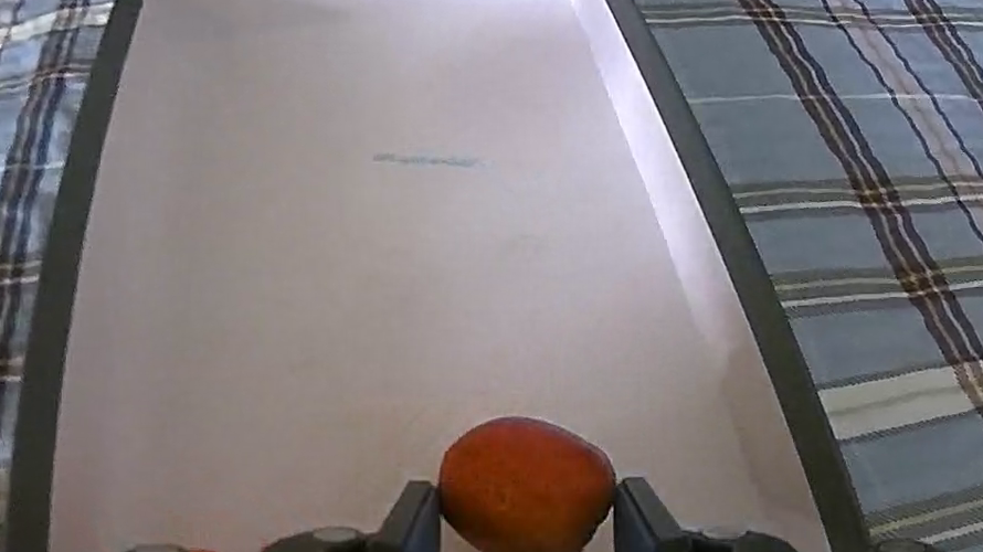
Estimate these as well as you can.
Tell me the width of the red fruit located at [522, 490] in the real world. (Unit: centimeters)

About 2.8 centimeters

